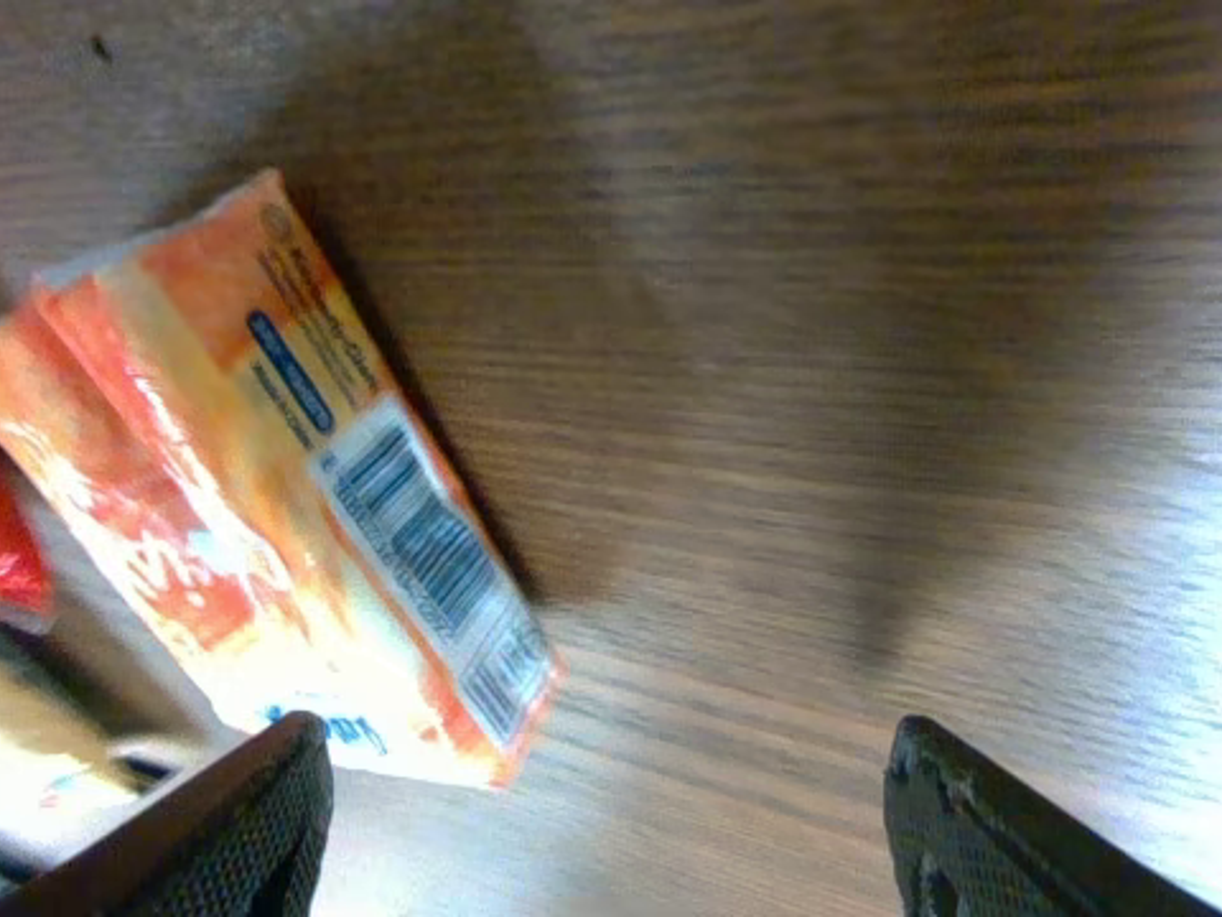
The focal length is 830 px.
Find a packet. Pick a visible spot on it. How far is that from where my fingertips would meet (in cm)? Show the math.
Where the fingertips would meet: at (601, 759), depth ~ 9.5 cm
Packet: at (179, 385), depth ~ 8.2 cm
Forward = object depth - fingertip depth = 8.2 - 9.5 = -1.3 cm
Right of the fingertips ~ -4.2 cm
Down from the fingertips ~ -4.2 cm
Distance = sqrt(forward**2 + right**2 + down**2) = sqrt((-1.3)**2 + (-4.2)**2 + (-4.2)**2) = 6.1 cm
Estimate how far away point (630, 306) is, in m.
0.087
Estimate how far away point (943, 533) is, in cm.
8.7
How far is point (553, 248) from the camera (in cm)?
8.7
